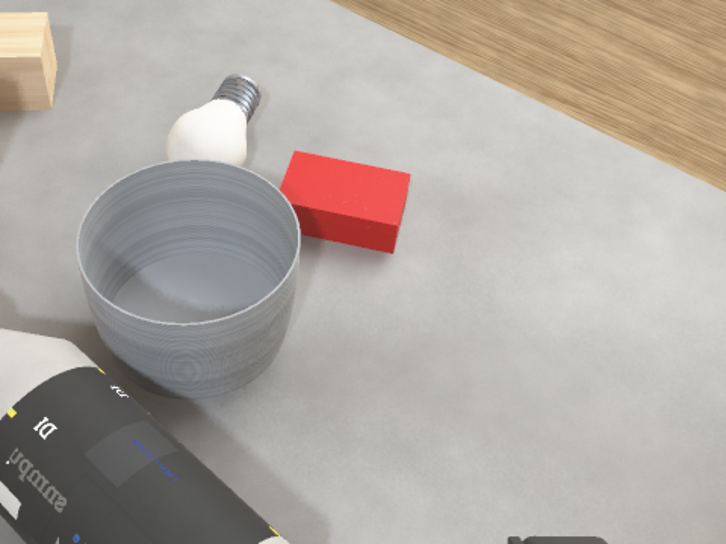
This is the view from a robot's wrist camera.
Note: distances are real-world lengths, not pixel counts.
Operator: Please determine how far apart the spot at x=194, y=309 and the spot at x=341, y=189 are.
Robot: 0.104 m
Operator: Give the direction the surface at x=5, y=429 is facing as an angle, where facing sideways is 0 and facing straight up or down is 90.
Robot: 60 deg
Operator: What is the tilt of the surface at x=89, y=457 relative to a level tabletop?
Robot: 6 deg
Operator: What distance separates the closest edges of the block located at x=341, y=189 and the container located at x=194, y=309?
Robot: 0.027 m
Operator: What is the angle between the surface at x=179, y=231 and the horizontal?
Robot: 83 deg
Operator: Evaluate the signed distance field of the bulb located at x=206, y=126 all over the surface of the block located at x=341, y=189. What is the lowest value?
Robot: 0.025 m
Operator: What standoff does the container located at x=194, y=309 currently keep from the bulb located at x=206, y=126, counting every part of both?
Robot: 0.034 m
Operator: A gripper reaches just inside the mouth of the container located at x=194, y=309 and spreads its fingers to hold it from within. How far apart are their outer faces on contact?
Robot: 0.099 m
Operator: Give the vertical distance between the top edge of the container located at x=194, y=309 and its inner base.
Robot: 0.064 m
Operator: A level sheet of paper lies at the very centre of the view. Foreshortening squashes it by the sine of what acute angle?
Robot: 50 deg
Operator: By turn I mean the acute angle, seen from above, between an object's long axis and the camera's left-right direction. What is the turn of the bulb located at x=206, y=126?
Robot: 73 deg
